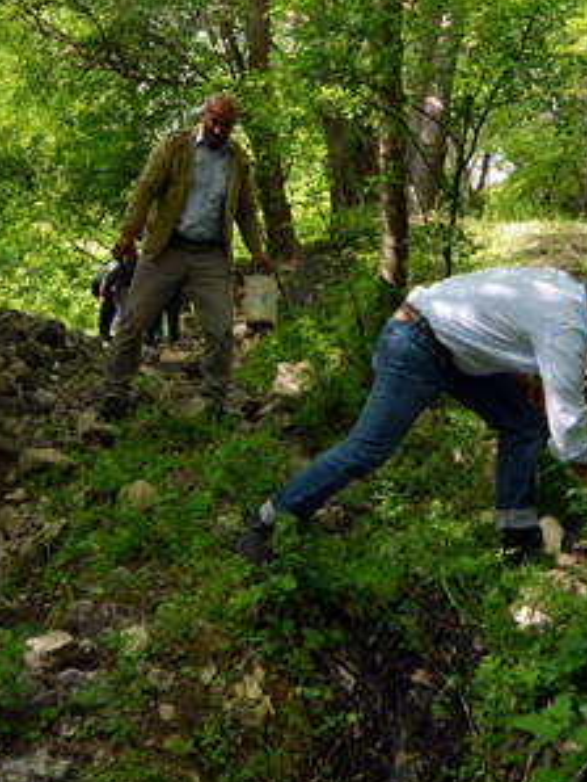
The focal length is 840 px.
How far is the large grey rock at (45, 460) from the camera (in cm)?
461.7
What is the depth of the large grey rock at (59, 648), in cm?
312.7
